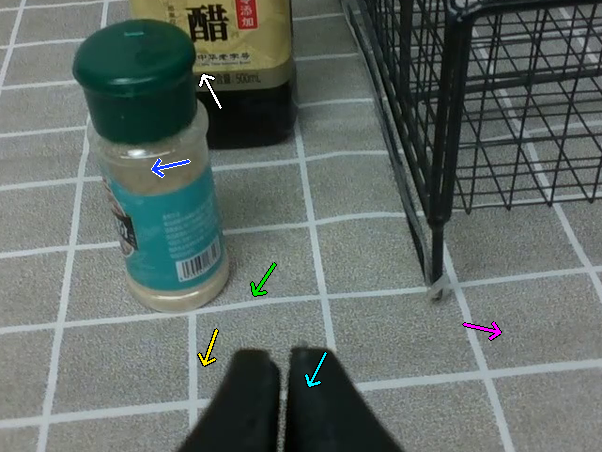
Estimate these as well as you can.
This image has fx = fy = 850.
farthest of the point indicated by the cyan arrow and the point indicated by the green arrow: the point indicated by the green arrow
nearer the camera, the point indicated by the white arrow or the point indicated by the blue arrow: the point indicated by the blue arrow
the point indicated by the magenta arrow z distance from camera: 290 millimeters
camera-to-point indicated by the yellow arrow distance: 285 millimeters
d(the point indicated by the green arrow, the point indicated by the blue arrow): 73 millimeters
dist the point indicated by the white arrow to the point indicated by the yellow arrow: 119 millimeters
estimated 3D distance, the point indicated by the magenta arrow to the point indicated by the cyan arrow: 199 millimeters
